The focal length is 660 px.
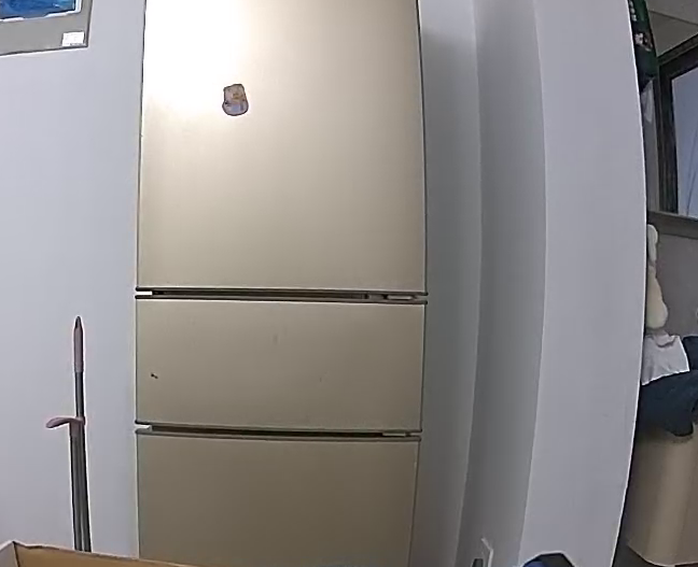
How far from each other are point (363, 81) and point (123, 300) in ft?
2.88

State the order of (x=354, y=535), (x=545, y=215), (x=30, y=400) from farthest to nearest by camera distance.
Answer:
(x=30, y=400) > (x=545, y=215) > (x=354, y=535)

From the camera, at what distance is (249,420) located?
3.833 ft

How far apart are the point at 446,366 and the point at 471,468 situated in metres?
0.28

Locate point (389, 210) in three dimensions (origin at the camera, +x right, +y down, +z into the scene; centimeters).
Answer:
(7.4, -13.2, 119.5)

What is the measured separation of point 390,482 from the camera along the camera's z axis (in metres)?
1.18

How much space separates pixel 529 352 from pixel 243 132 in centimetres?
73.1

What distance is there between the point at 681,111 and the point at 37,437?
7.167ft

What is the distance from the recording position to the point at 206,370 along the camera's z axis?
45.84 inches

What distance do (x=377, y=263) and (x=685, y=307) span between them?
1.11 metres

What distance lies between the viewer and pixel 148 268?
1.16 meters

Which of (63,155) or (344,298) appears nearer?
(344,298)

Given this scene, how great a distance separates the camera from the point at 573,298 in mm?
1304

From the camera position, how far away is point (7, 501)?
1614 mm

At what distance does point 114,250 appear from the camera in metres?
1.66

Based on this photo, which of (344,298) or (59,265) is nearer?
(344,298)

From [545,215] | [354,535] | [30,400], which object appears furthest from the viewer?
[30,400]

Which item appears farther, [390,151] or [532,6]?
[532,6]

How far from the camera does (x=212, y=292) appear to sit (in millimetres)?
1168

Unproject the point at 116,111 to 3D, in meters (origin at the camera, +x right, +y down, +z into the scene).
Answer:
(-0.606, -0.478, 1.669)

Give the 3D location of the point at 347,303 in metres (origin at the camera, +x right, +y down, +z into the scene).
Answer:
(-0.003, 0.036, 1.186)

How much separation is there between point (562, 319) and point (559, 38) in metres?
0.59

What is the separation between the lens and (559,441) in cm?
129.8
